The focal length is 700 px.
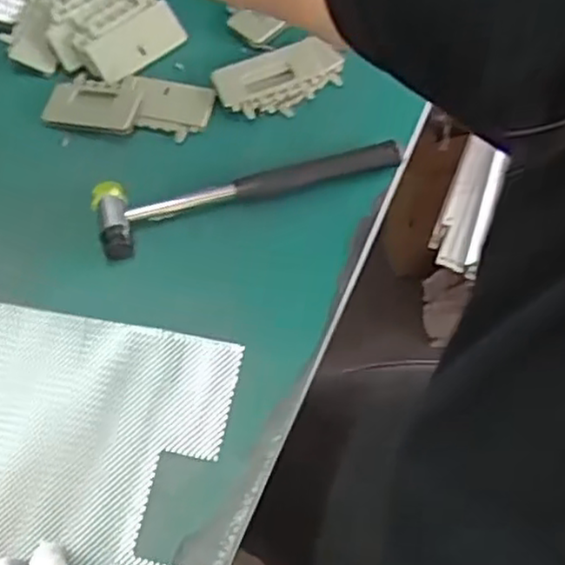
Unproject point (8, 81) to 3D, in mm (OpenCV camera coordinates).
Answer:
(-253, -182, 630)

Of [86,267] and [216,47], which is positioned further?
[216,47]

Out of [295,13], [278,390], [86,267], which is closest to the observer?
[295,13]

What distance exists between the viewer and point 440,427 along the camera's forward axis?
0.350 meters

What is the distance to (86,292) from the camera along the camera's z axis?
583mm

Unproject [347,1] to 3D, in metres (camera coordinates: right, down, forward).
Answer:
(0.029, -0.135, 0.363)

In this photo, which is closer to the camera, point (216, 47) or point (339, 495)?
point (339, 495)

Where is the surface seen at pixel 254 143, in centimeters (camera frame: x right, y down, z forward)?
(-2.8, -11.5, 60.8)

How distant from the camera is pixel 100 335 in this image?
1.685ft

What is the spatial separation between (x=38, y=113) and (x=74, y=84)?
4.3cm

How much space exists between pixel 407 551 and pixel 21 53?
52.9cm

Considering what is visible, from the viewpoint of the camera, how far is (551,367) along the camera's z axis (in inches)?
11.90

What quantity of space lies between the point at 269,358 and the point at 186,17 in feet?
1.036

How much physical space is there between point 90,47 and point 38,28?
5.5cm

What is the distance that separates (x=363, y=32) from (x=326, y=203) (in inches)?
8.68

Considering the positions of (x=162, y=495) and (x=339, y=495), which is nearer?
(x=162, y=495)

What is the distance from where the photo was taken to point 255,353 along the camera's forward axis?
0.637 m

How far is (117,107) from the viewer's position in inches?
23.83

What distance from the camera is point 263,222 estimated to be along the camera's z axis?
0.584 m

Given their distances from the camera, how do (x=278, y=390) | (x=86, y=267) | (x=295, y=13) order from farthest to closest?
(x=278, y=390) > (x=86, y=267) > (x=295, y=13)

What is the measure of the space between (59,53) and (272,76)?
0.194 m

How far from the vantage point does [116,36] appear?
0.637m

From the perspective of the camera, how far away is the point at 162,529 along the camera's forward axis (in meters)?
0.447
